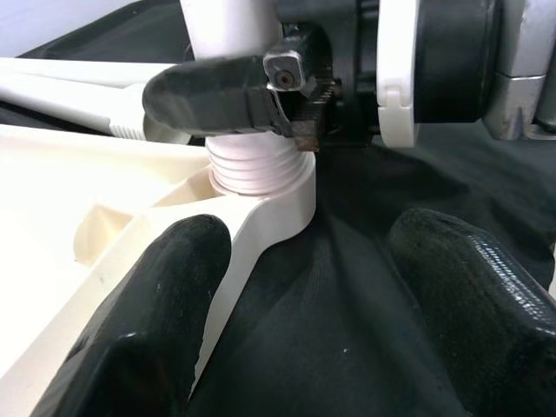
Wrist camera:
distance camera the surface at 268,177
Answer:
Close to 148 mm.
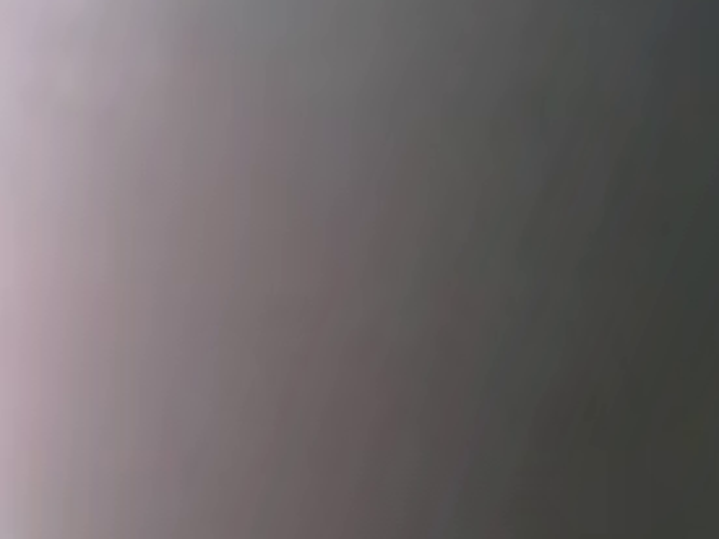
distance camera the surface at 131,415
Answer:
Close to 49 mm.
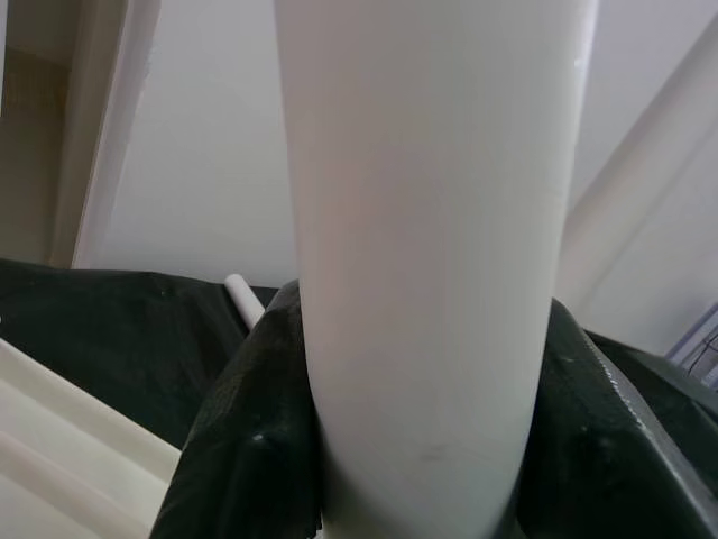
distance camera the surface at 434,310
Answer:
Close to 52 mm.
